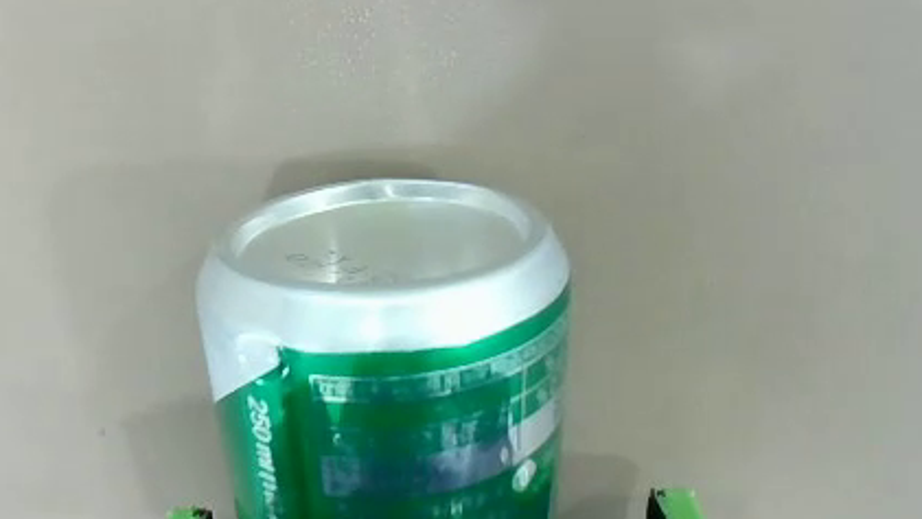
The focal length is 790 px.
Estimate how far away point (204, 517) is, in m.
0.129
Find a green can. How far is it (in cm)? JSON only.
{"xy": [386, 386], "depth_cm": 9.9}
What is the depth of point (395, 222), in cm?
11.4
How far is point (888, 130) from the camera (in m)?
0.123
